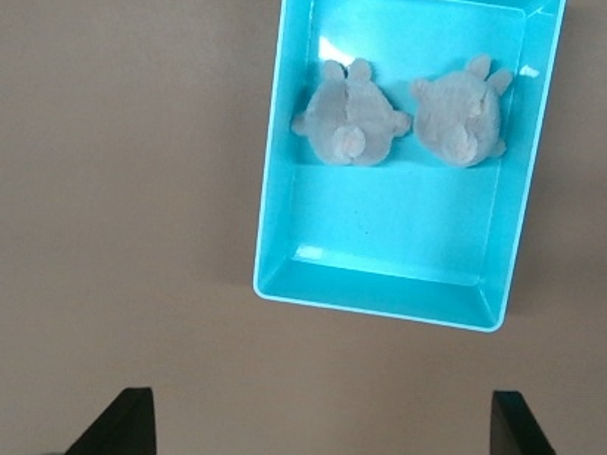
Operator: Is the spot at (453, 364) located more distant from the camera compared to the spot at (529, 128)? Answer yes or no.
Robot: Yes
Operator: whether the spot at (373, 103) is farther from the viewer than the spot at (229, 417)
Answer yes or no.
Robot: No
Operator: In this image, is the spot at (576, 124) over 83 centimetres away from the camera? Answer yes or no.
Robot: No
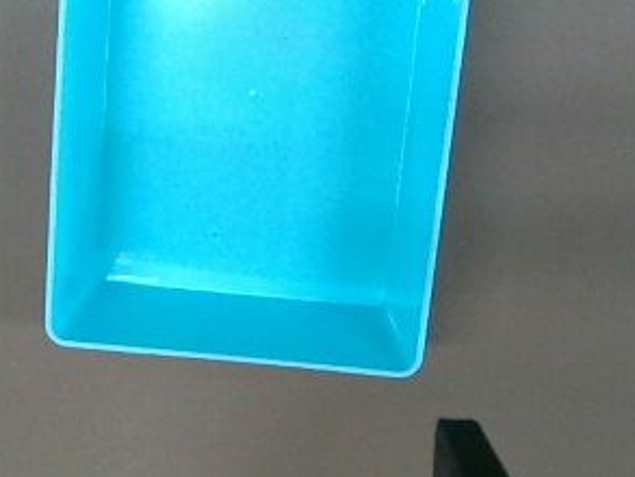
Operator: Is the spot at (118, 465) located more distant from the camera compared to the spot at (20, 24)? Answer yes or no.
Robot: Yes
Operator: In this image, is the spot at (167, 382) over 28 centimetres away from the camera? Answer yes or no.
Robot: Yes
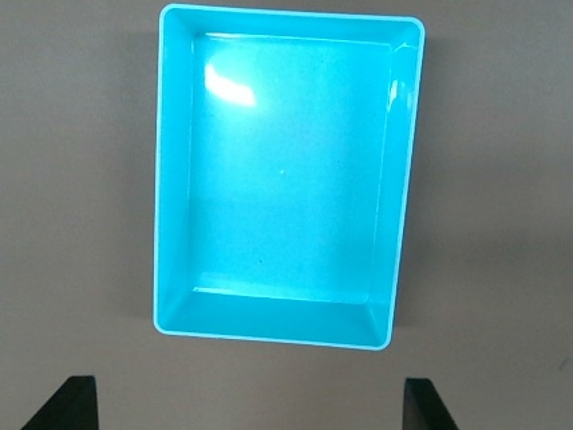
Operator: In this image, is the spot at (351, 181) over 140 centimetres away from the camera? Answer yes or no.
Robot: No
